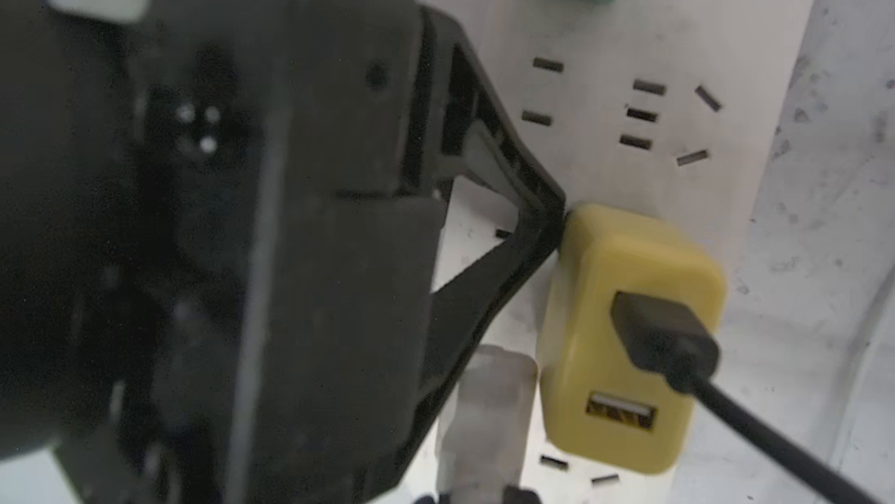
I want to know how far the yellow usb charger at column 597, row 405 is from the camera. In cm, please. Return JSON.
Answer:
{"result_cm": 10.4}
